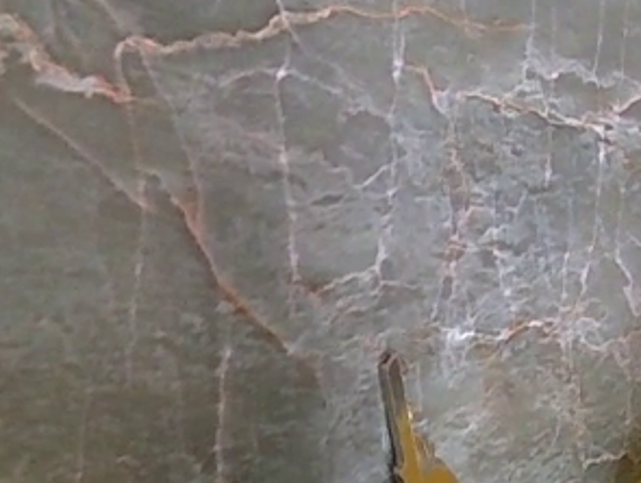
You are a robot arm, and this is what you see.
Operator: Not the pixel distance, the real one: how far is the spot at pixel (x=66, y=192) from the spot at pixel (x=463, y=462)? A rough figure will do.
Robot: 3 inches
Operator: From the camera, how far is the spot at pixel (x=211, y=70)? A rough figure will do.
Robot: 3 inches
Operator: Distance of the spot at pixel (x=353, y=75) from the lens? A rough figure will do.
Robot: 4 inches
